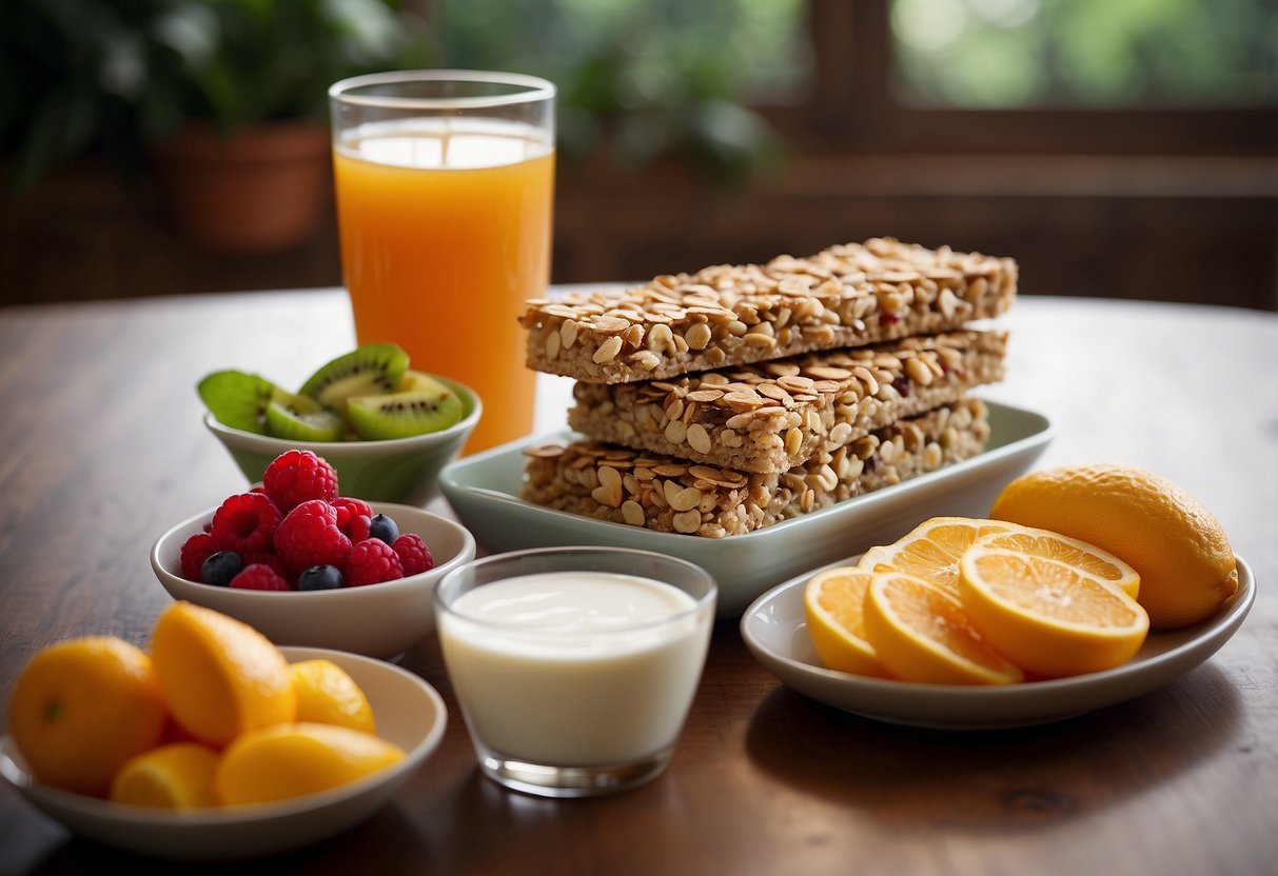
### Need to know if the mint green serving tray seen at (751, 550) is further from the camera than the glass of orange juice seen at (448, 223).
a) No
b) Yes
a

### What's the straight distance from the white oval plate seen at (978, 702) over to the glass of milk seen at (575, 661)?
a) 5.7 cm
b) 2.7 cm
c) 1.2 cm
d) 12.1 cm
d

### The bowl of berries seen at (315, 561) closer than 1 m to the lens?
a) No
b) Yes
b

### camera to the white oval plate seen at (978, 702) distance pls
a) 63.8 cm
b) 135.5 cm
a

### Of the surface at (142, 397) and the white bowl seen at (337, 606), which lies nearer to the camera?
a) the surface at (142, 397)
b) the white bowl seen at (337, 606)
b

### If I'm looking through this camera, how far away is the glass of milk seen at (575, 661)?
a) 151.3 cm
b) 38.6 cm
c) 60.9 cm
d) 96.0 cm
c

